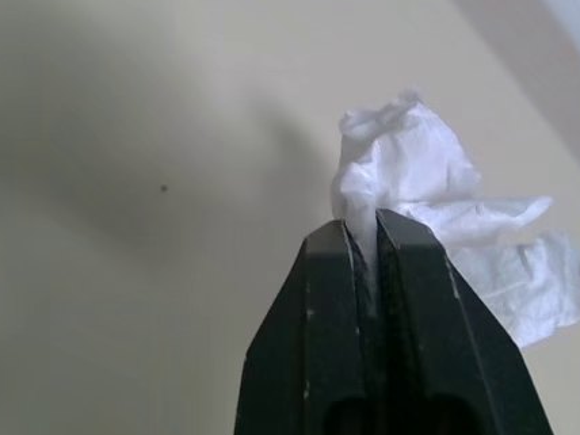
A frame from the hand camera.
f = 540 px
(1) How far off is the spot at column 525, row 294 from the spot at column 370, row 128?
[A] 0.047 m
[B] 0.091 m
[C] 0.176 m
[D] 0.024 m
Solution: [A]
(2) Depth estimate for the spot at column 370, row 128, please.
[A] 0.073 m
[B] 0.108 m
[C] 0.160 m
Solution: [B]
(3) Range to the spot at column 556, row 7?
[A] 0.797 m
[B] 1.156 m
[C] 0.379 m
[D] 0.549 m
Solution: [D]
